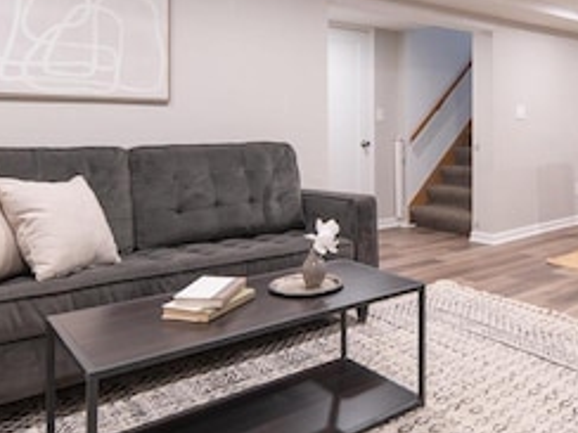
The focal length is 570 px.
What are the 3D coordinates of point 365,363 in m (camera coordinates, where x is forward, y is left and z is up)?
(2.68, -0.38, -0.64)

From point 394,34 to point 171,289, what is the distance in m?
4.06

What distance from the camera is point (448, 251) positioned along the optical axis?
189 inches

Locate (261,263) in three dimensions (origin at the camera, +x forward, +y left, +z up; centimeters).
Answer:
(291, 8, -20)

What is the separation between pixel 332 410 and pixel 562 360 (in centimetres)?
108

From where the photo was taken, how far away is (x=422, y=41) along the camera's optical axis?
5904 mm

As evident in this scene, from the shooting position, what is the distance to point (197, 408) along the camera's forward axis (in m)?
2.29

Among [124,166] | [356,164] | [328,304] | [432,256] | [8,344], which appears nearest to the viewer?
[328,304]

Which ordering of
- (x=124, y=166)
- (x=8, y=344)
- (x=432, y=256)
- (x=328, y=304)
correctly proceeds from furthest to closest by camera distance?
1. (x=432, y=256)
2. (x=124, y=166)
3. (x=8, y=344)
4. (x=328, y=304)

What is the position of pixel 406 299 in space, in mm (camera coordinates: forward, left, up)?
(3518, -744, -488)

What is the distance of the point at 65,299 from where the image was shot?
2506mm

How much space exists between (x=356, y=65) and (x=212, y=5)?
7.72 feet

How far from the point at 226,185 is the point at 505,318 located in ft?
5.63

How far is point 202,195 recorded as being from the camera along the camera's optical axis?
335 cm

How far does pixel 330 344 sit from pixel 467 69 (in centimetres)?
447

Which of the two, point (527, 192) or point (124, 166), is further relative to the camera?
point (527, 192)

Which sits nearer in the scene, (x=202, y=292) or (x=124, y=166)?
(x=202, y=292)

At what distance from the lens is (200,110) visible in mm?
3682

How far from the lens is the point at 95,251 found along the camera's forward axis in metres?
2.76

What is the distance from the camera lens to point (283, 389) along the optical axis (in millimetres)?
2409

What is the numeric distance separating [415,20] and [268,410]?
12.0 feet

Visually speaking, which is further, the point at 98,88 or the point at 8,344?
the point at 98,88

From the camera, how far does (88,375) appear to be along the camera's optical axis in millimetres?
1643
